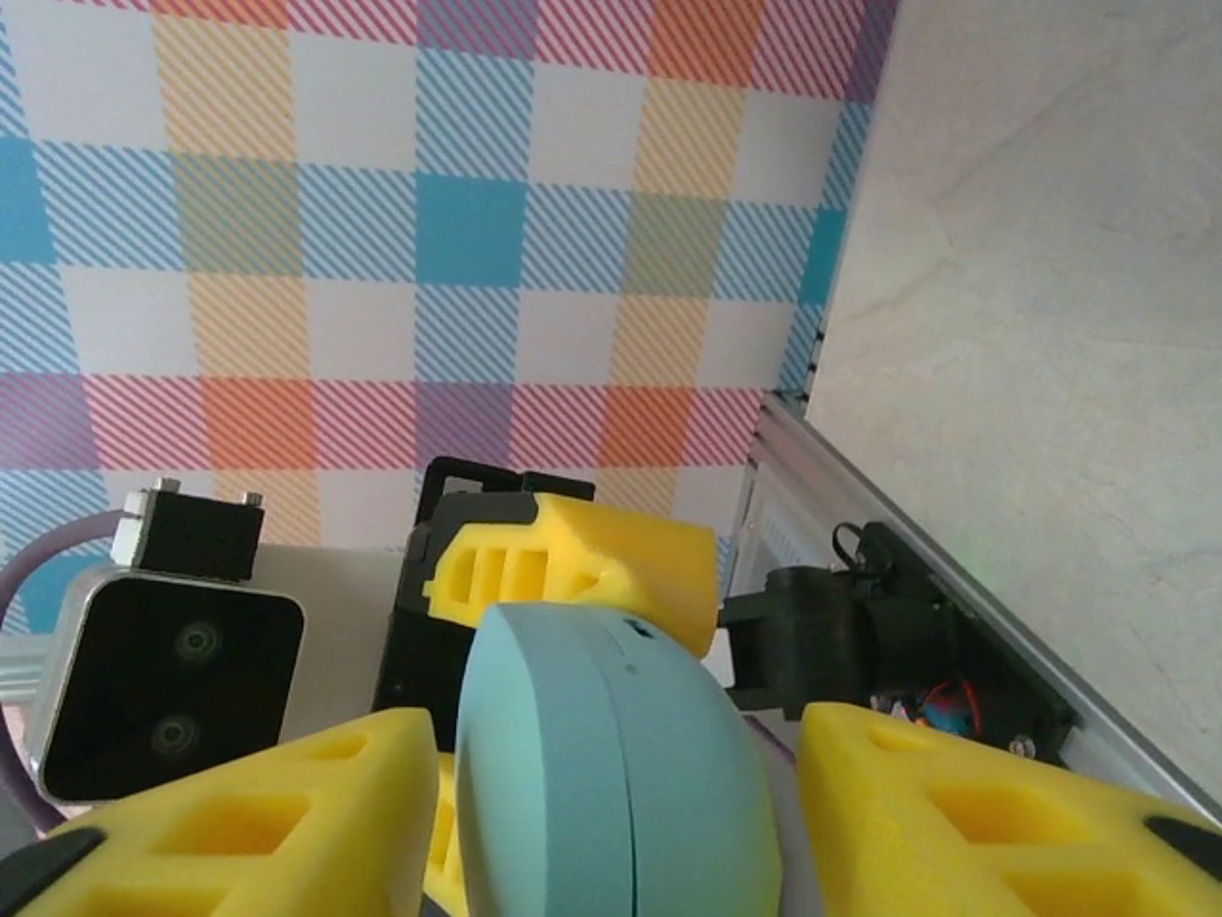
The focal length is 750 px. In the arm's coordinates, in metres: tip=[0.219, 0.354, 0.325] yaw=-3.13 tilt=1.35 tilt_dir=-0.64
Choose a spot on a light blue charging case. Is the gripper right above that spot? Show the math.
Light blue charging case: pixel (613, 788)
Where the gripper would land: (614, 744)
Error right in the picture ≈ 0.025 m
Error up in the picture ≈ 0.002 m
Picture right, in the arm's axes = (cos(yaw), sin(yaw)) = (cos(-3.13), sin(-3.13)) = (-1.000, -0.012)
Picture up, in the arm's axes = (-sin(yaw), cos(yaw)) = (0.012, -1.000)
Move = error right × picture right + error up × picture up = 0.025 × (-1.000, -0.012) + 0.002 × (0.012, -1.000) = (-0.025, -0.002) m
New position = tip + move = (0.219, 0.354) + (-0.025, -0.002) = (0.194, 0.352) m
Distance to move = √((-0.025)² + (-0.002)²) = 0.025 m
Lined up (within 0.02 m)? 0.025 ≥ 0.02, so no
